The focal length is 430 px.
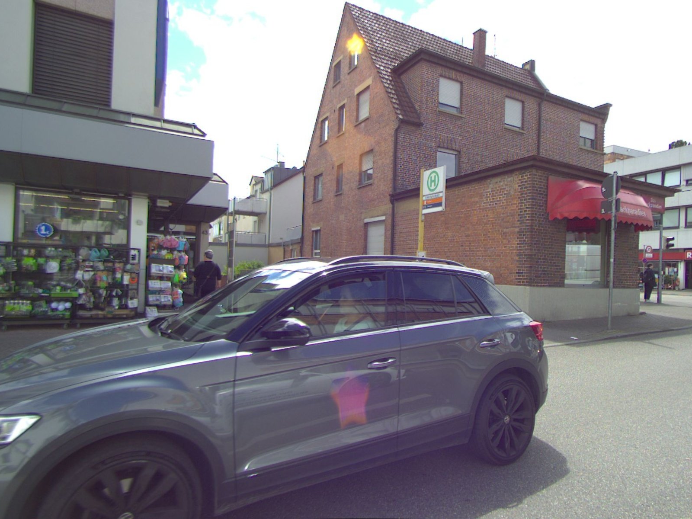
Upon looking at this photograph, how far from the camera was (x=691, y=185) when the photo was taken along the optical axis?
1399 inches

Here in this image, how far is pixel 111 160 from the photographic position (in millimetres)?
7942

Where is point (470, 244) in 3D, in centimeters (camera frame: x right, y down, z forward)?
(382, -45, 1288)

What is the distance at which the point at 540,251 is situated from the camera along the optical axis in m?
11.2

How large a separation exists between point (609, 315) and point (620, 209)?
117 inches

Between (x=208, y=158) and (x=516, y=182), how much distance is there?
25.6 ft

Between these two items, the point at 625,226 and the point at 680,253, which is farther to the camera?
the point at 680,253

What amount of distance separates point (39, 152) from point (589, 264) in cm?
1622

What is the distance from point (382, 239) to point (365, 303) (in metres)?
13.5

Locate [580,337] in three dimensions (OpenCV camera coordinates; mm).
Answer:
(5061, 1624, 8940)

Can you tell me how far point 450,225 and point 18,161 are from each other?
10922 mm

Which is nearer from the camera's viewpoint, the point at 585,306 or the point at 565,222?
the point at 585,306

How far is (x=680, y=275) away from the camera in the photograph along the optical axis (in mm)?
36806

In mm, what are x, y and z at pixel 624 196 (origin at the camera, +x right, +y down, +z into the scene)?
(7736, -1675, 11470)

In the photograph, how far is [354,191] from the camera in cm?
2004

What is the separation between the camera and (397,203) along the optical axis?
16.6 metres

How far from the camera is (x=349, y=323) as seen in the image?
4.23m

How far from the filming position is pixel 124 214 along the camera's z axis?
901 centimetres

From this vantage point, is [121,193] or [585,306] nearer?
[121,193]

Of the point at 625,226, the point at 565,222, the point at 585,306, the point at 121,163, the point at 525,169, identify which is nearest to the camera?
the point at 121,163

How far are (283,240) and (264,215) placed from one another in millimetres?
6740

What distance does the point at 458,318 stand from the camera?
3.13 m

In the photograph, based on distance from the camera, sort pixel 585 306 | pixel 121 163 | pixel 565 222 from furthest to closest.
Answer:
pixel 565 222, pixel 585 306, pixel 121 163
